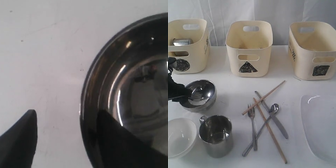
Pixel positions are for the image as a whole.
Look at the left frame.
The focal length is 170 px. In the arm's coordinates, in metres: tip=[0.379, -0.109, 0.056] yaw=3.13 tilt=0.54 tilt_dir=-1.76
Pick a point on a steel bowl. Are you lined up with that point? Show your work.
Steel bowl: at (135, 88)
Spot straight below the gripper: (61, 117)
Offset right in the picture ≈ 0.056 m
Offset up in the picture ≈ 0.026 m
Picture right, in the arm's axes = (cos(yaw), sin(yaw)) = (cos(3.13), sin(3.13)) = (-1.000, 0.012)
Picture up, in the arm's axes = (-sin(yaw), cos(yaw)) = (-0.012, -1.000)
Move = offset right × picture right + offset up × picture up = 0.056 × (-1.000, 0.012) + 0.026 × (-0.012, -1.000) = (-0.056, -0.025) m
Goal = tip + move = (0.379, -0.109) + (-0.056, -0.025) = (0.323, -0.134) m
Length of the move = √((-0.056)² + (-0.025)²) = 0.061 m
Lined up (within 0.02 m)? 0.061 ≥ 0.02, so no
